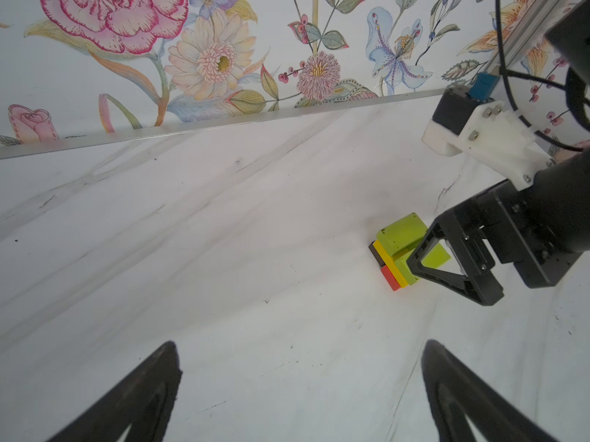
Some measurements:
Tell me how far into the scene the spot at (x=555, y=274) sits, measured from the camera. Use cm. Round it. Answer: 16
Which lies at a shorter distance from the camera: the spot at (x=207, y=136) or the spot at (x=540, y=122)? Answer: spot at (x=207, y=136)
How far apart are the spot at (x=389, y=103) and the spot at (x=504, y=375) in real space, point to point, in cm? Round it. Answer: 45
